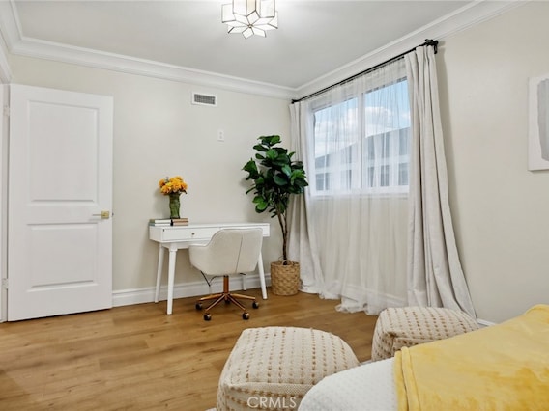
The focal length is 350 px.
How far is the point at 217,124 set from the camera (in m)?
4.04

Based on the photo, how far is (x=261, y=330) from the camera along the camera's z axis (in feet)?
4.97

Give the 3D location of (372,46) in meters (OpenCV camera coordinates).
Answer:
(0.92, -1.50, 3.29)

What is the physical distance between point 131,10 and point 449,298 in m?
3.27

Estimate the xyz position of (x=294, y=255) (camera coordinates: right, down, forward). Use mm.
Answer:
(246, 627, 4370)

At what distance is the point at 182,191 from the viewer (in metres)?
3.53

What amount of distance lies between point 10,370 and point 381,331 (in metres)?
2.17

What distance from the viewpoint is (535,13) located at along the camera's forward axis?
7.62ft

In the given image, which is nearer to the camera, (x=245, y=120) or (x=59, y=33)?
(x=59, y=33)

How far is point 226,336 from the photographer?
2645 millimetres

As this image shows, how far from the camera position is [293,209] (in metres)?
4.44

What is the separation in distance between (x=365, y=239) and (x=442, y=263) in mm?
828

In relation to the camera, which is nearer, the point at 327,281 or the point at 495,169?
the point at 495,169

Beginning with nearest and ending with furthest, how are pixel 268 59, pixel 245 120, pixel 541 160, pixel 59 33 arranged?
1. pixel 541 160
2. pixel 59 33
3. pixel 268 59
4. pixel 245 120

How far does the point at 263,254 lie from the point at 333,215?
106 centimetres

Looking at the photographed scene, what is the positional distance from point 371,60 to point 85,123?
283 cm

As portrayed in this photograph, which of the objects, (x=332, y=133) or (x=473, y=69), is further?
(x=332, y=133)

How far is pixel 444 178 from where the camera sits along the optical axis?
277 cm

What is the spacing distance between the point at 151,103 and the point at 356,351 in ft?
10.1

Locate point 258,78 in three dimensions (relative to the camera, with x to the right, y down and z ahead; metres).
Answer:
(-0.19, -1.50, 4.09)

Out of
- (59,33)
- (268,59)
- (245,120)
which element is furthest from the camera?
(245,120)

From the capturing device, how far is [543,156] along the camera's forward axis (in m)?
2.28

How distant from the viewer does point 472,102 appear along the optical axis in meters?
2.68
